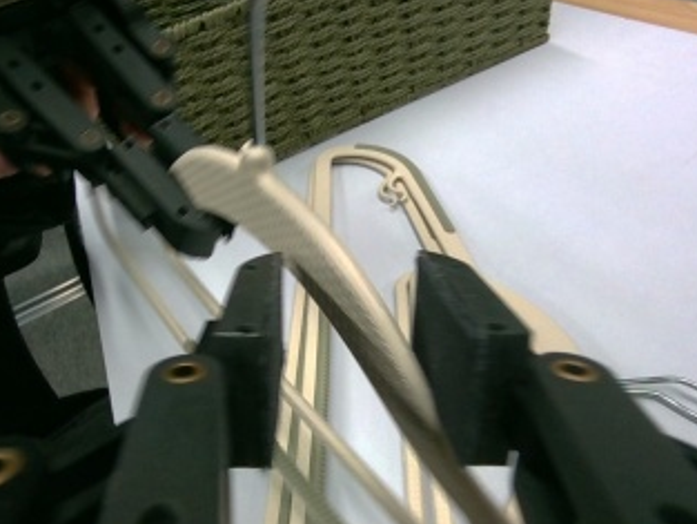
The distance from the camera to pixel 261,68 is 33 cm.
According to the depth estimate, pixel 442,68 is 40 cm from the camera.
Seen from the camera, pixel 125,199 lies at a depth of 15 cm.
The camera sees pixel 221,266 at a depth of 31 cm.
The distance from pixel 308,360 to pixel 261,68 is 21 cm.
